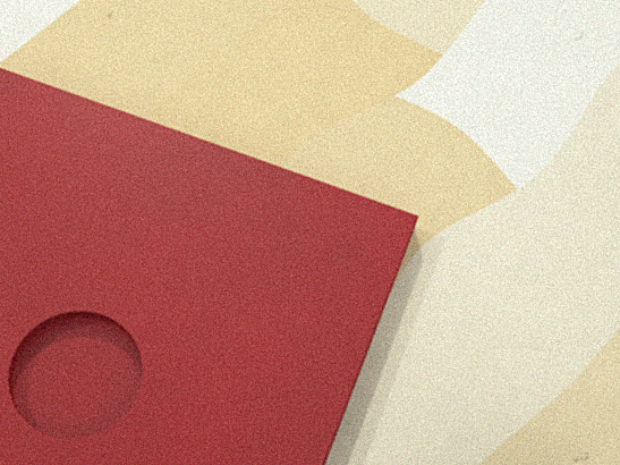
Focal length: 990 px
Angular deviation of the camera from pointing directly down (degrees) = 27°
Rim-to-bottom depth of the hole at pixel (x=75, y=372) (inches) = 0.2 inches
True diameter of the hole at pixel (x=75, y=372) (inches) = 1.3 inches
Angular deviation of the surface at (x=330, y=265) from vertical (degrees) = 90°
